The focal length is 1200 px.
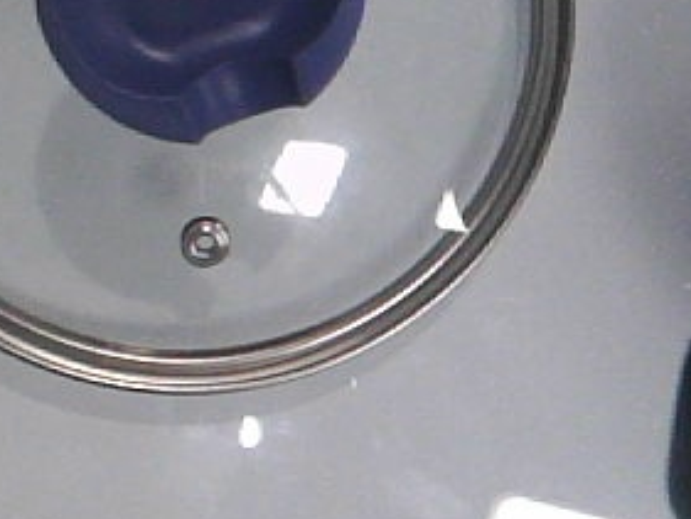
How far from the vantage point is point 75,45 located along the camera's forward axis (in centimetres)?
21.2

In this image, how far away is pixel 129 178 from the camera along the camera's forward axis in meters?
0.276

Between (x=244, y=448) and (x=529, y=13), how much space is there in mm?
122

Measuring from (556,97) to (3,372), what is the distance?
141mm

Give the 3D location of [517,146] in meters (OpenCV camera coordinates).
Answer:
(0.040, -0.027, 0.283)

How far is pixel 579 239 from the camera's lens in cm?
29.2

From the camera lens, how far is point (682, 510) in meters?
0.110

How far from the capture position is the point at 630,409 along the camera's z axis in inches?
11.67

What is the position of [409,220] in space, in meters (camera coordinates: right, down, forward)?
(0.015, -0.009, 0.286)

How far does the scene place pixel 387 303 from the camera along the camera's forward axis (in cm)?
28.3

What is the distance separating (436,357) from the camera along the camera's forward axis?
28.9 cm

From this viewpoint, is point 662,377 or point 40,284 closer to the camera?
point 40,284

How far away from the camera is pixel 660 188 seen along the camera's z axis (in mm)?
294

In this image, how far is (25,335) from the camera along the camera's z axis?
10.61 inches

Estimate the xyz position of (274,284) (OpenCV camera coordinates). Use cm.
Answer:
(-1.7, 0.6, 28.3)

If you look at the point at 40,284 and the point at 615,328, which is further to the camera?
the point at 615,328

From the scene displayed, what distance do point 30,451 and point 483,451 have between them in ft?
0.343

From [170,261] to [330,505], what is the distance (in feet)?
0.221

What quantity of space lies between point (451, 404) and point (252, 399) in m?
0.047
